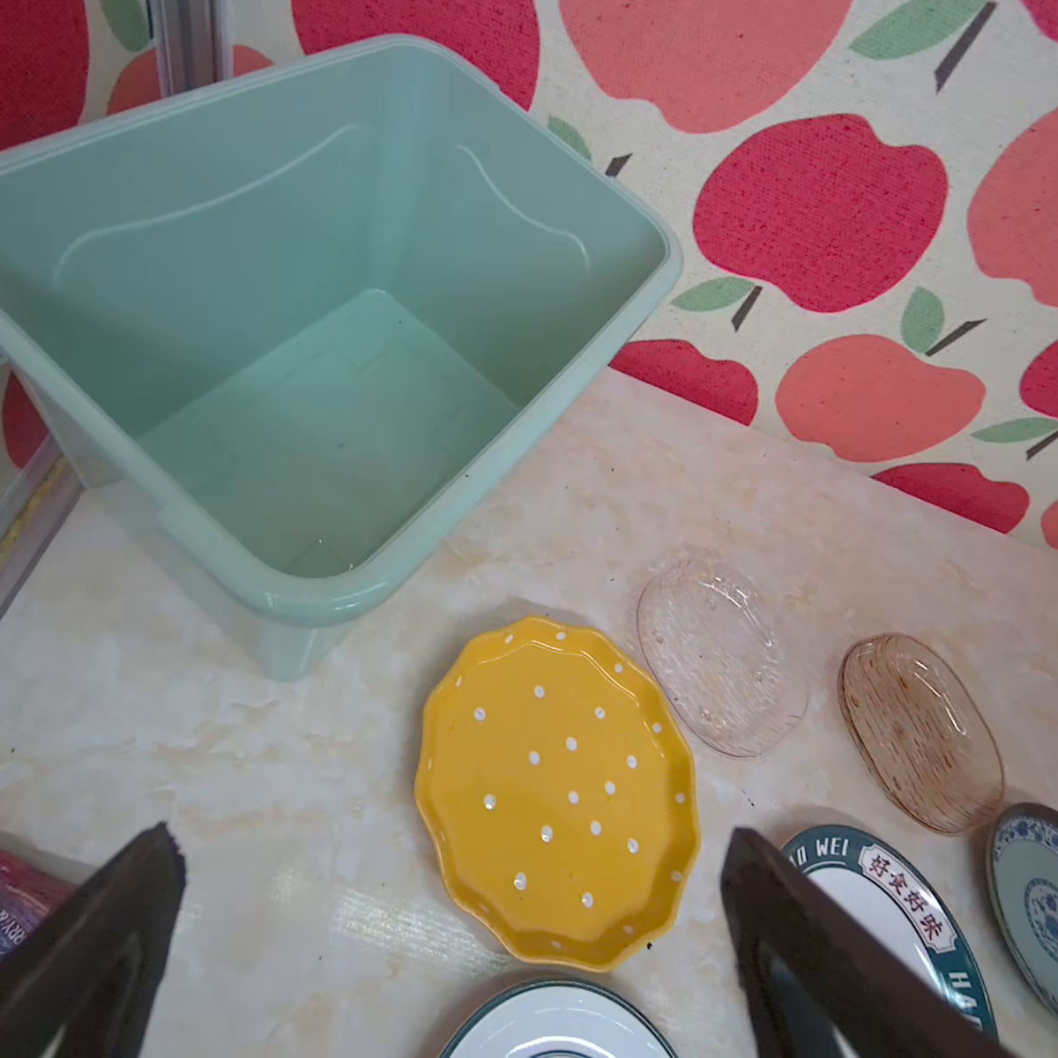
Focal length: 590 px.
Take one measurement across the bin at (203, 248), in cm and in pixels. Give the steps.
True span ≈ 25.7 cm
Edges: (128, 112), (499, 482)
Apparent span = √((499 − 128)² + (482 − 112)²) = 524 px
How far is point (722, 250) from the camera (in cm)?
51.2
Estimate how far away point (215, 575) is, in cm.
20.9
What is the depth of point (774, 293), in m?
0.532
